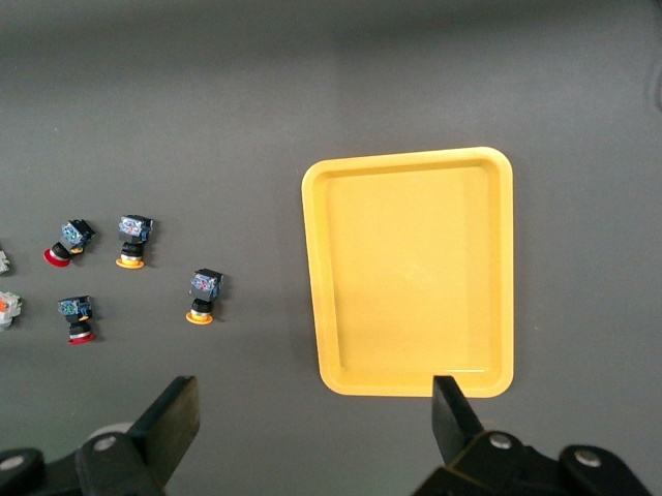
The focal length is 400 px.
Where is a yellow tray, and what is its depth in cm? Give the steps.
Pixel: (410, 229)
Opposite edges: (406, 154), (411, 395)
Span in pixels = sqrt((411 - 406)^2 + (395 - 154)^2) = 241 px
Actual span: about 33.1 cm
Distance = focal length * actual span / span in pixels = 400 * 33.1 / 241 = 54.9 cm
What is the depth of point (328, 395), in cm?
62.0
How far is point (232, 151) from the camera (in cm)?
57.7
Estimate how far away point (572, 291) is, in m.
0.521
